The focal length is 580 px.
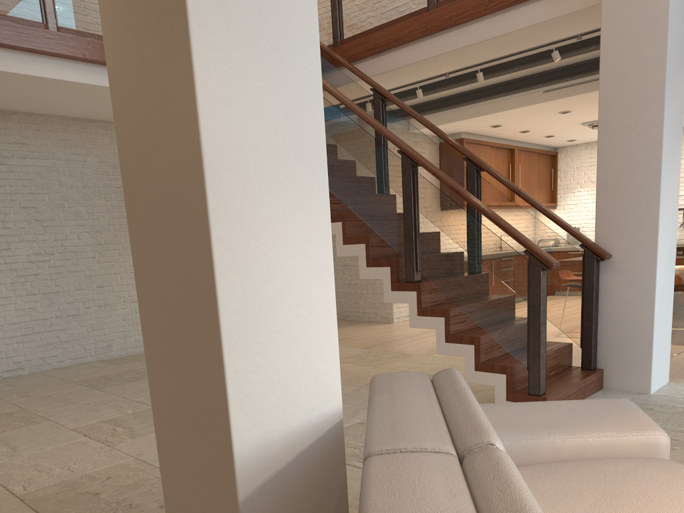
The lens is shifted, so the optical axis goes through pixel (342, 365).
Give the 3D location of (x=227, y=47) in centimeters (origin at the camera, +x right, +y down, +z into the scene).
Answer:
(-29, -81, 149)

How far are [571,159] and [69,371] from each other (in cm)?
960

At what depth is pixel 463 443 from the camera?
1.48m

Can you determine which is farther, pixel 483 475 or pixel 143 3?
pixel 143 3

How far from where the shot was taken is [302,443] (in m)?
1.82

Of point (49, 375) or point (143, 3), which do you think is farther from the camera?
point (49, 375)

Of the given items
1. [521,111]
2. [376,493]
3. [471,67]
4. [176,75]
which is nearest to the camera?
[376,493]

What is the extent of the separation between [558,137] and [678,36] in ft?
21.1

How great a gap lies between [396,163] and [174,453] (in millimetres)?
3273

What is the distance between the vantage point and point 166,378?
1.81 m

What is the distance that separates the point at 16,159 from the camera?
6.37 meters

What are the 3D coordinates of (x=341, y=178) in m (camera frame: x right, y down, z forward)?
(0.00, -1.55, 4.83)

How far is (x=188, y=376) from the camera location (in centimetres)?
172

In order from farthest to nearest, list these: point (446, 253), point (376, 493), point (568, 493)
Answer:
point (446, 253) → point (568, 493) → point (376, 493)

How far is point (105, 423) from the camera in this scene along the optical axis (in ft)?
14.7

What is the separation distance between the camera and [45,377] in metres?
6.45

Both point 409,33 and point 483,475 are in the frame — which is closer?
point 483,475

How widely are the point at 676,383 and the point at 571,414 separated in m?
2.82

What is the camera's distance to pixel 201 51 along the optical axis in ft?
4.72

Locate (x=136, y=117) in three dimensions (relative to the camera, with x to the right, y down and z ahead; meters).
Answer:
(-0.58, -0.70, 1.65)

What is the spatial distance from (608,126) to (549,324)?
394 centimetres

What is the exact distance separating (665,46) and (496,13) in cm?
152

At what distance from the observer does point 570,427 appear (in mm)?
2274
